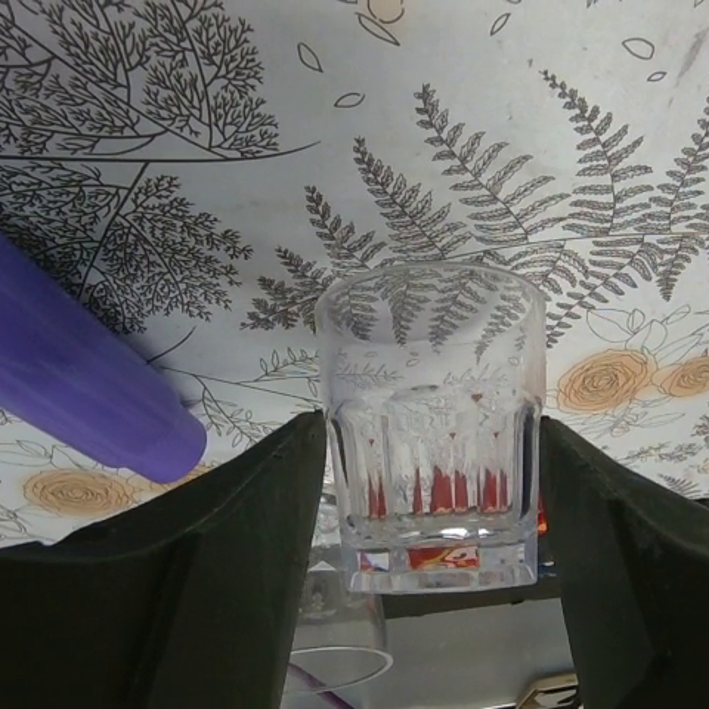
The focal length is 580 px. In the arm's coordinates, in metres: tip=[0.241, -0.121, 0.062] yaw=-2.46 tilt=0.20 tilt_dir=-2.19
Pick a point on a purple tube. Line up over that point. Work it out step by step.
Purple tube: at (49, 362)
Where the gripper would land: (430, 429)
Gap right in the picture ≈ -0.090 m
Gap up in the picture ≈ 0.019 m
Picture right, in the arm's axes = (cos(yaw), sin(yaw)) = (cos(-2.46), sin(-2.46)) = (-0.777, -0.630)
Picture up, in the arm's axes = (-sin(yaw), cos(yaw)) = (0.630, -0.777)
Move = gap right × picture right + gap up × picture up = -0.090 × (-0.777, -0.630) + 0.019 × (0.630, -0.777) = (0.082, 0.042) m
New position = tip + move = (0.241, -0.121) + (0.082, 0.042) = (0.323, -0.079) m
Distance to move = √(0.082² + 0.042²) = 0.092 m
Already lined up (within 0.02 m)? 0.092 ≥ 0.02, so no
